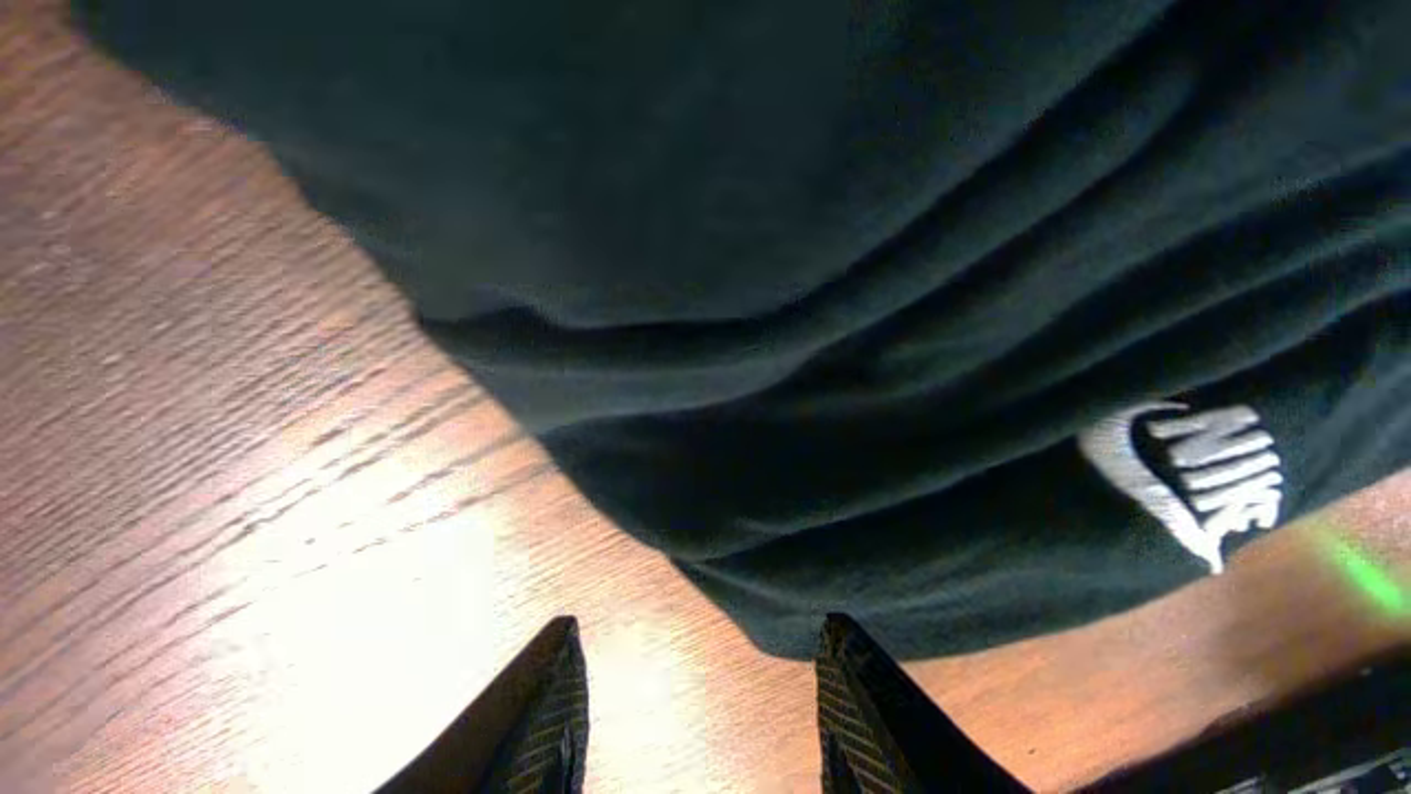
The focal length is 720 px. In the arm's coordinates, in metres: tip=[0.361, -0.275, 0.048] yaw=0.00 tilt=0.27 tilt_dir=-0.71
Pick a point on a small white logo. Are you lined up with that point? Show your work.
Small white logo: at (1222, 459)
Where the gripper would land: (669, 510)
Gap right in the picture: about 0.085 m
Gap up in the picture: about 0.011 m
Picture right, in the arm's axes = (cos(yaw), sin(yaw)) = (cos(0.00), sin(0.00)) = (1.000, 0.000)
Picture up, in the arm's axes = (-sin(yaw), cos(yaw)) = (0.000, 1.000)
Move = gap right * picture right + gap up * picture up = 0.085 * (1.000, 0.000) + 0.011 * (0.000, 1.000) = (0.085, 0.011) m
New position = tip + move = (0.361, -0.275) + (0.085, 0.011) = (0.446, -0.264) m
Length of the move = sqrt(0.085^2 + 0.011^2) = 0.086 m
Lined up (within 0.02 m)? 0.086 >= 0.02, so no
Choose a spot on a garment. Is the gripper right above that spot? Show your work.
Garment: at (816, 245)
Where the gripper would land: (669, 510)
Gap right in the picture: about 0.018 m
Gap up in the picture: about 0.048 m
Picture right, in the arm's axes = (cos(yaw), sin(yaw)) = (cos(0.00), sin(0.00)) = (1.000, 0.000)
Picture up, in the arm's axes = (-sin(yaw), cos(yaw)) = (0.000, 1.000)
Move = gap right * picture right + gap up * picture up = 0.018 * (1.000, 0.000) + 0.048 * (0.000, 1.000) = (0.018, 0.048) m
New position = tip + move = (0.361, -0.275) + (0.018, 0.048) = (0.379, -0.227) m
Length of the move = sqrt(0.018^2 + 0.048^2) = 0.051 m
Lined up (within 0.02 m)? 0.051 >= 0.02, so no
